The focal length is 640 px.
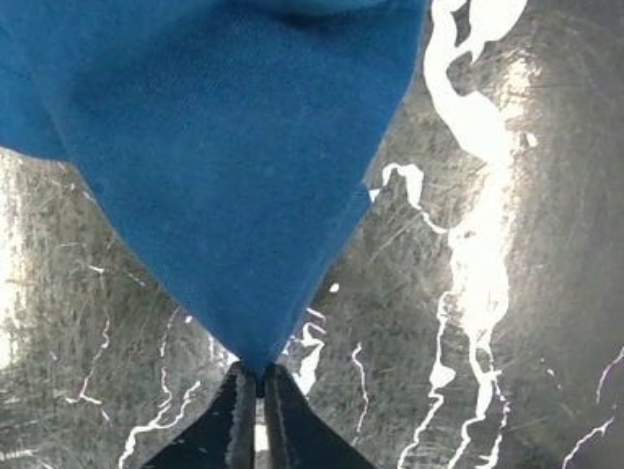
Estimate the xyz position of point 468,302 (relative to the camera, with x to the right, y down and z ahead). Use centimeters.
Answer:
(4.3, 1.9, 17.8)

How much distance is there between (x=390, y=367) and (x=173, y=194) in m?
0.082

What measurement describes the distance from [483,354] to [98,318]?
10.8 centimetres

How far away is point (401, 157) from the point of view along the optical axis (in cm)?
16.3

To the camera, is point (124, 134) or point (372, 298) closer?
point (124, 134)

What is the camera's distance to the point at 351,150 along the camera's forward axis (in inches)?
5.57

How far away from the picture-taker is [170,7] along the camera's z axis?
129 millimetres

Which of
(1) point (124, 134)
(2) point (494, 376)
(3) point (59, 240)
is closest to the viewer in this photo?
(1) point (124, 134)

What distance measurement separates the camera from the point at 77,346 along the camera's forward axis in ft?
0.544

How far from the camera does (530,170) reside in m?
0.169

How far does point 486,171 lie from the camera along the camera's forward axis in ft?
0.548

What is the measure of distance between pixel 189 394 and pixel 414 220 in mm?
78

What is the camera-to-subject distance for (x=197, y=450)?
90 millimetres

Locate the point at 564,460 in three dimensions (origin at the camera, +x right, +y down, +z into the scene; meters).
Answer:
(0.080, 0.071, 0.201)

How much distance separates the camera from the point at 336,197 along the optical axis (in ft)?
0.465

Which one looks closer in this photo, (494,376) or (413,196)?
(413,196)

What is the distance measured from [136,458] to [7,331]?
0.172 feet

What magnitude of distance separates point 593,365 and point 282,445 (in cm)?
13.1

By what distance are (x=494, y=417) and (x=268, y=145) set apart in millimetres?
112

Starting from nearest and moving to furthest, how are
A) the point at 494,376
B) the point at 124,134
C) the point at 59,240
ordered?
the point at 124,134
the point at 59,240
the point at 494,376

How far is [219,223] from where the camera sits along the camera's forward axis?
13.9 centimetres

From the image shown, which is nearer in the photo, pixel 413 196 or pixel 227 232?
pixel 227 232

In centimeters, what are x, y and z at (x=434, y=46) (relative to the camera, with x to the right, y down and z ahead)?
(2.8, -4.3, 15.6)
